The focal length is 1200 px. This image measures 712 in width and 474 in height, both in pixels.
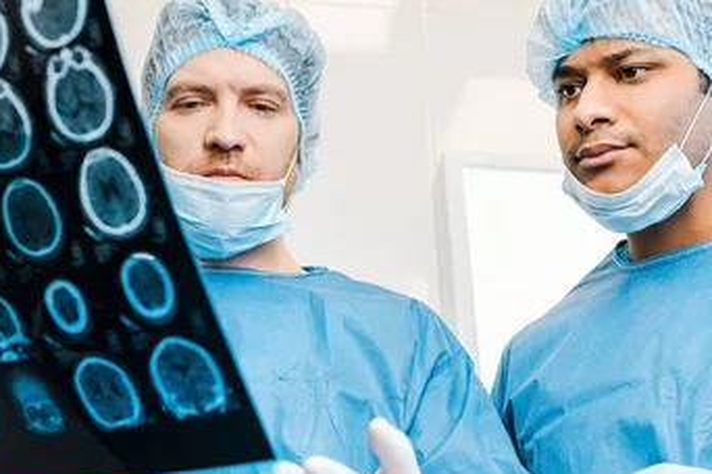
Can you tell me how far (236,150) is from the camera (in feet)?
5.22

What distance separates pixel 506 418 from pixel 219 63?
0.64 meters

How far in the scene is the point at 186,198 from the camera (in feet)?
5.13

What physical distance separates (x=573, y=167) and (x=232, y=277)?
49 centimetres

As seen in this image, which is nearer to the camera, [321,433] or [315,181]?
[321,433]

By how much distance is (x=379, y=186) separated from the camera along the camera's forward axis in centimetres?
228

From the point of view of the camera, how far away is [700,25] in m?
1.66

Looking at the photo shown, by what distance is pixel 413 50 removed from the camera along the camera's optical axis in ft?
8.01

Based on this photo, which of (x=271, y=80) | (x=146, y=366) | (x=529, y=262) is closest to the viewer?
(x=146, y=366)

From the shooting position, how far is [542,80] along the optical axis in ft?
5.87

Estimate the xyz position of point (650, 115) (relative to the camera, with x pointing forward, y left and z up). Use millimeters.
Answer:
(1590, -391, 162)

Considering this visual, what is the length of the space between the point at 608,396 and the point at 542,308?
71cm

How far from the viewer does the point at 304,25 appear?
1.77 m

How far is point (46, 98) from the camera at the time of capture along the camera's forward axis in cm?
99

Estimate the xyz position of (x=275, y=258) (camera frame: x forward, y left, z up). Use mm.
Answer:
(1686, 112, -31)

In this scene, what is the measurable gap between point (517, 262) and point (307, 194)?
412 mm

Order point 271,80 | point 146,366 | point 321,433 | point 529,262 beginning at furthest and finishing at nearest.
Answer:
point 529,262 > point 271,80 > point 321,433 > point 146,366

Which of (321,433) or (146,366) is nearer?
(146,366)

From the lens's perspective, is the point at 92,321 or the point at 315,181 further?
the point at 315,181

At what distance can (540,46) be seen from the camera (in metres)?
1.75

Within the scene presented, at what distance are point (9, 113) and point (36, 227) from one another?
0.33 feet

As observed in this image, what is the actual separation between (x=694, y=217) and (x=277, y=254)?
1.89 ft

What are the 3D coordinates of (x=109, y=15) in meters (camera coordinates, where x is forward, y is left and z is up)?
(0.93, 0.19, 0.17)
